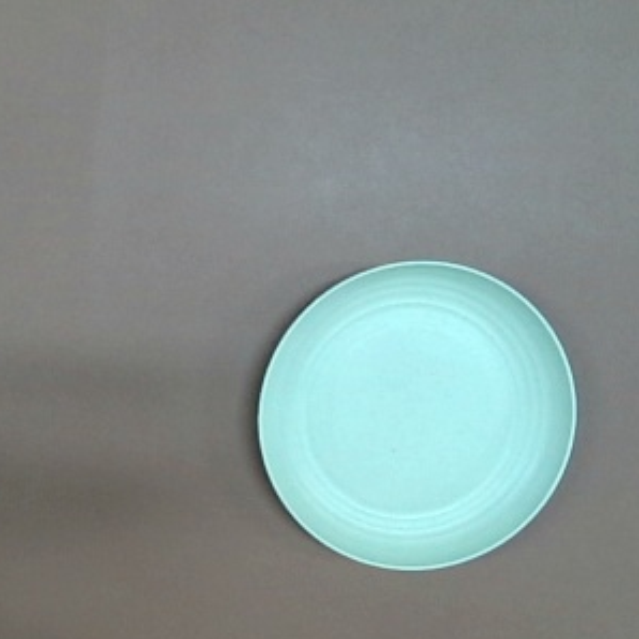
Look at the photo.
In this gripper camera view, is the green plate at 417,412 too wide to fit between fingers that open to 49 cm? No.
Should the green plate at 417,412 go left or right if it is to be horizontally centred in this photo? Left.
